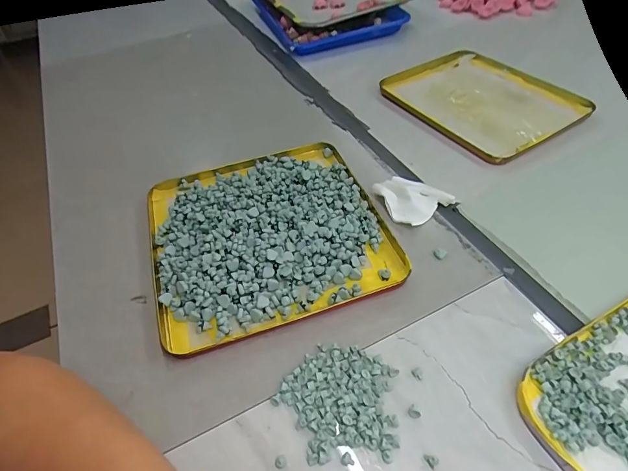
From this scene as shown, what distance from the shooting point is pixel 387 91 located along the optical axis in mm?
602

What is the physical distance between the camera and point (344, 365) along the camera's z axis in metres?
0.32

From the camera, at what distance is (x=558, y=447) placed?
0.27m

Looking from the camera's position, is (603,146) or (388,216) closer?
(388,216)

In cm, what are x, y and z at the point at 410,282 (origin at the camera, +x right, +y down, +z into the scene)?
(9.3, 4.5, 37.5)

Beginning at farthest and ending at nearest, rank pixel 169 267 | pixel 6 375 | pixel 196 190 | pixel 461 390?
pixel 196 190
pixel 169 267
pixel 461 390
pixel 6 375

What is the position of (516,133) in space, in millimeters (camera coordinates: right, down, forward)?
(271, -137, 526)

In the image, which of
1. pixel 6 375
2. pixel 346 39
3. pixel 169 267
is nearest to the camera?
pixel 6 375

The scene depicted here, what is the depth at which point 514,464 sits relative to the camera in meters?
0.28

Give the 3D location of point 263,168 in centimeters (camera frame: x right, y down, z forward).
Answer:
(-6.3, -8.4, 49.1)

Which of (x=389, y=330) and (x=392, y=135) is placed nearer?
(x=389, y=330)

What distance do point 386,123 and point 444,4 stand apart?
1.548 ft

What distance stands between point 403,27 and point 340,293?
644 mm

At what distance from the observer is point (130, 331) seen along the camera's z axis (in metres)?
0.37

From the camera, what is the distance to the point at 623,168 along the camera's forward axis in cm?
49.3

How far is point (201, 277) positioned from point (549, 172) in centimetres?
43.8

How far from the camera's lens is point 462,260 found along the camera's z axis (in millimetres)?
396

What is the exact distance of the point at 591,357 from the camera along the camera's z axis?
31.4 centimetres

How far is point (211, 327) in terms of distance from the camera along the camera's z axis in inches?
14.06

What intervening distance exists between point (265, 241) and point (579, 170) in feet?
1.33

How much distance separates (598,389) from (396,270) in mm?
178

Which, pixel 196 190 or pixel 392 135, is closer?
pixel 196 190

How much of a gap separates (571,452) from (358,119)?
18.30 inches
